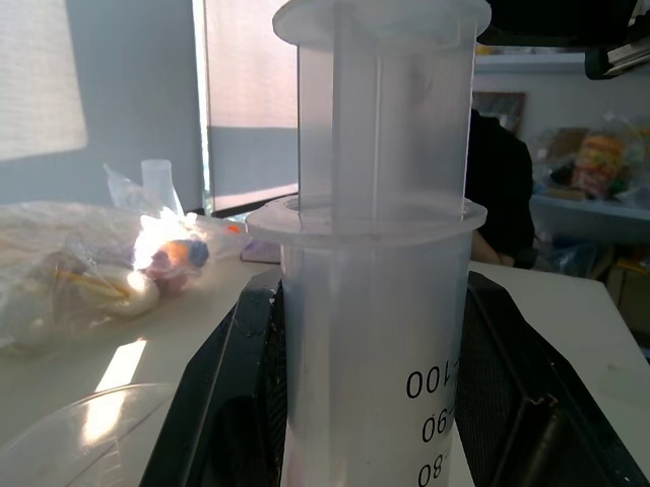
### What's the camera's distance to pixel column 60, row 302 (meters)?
0.397 m

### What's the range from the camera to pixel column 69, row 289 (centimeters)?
40.9 cm

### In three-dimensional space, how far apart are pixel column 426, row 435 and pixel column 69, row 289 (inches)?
17.1 in

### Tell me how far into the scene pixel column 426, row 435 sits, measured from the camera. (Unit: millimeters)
79 mm

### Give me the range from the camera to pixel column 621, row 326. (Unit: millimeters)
487 mm

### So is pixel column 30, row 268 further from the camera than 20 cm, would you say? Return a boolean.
true

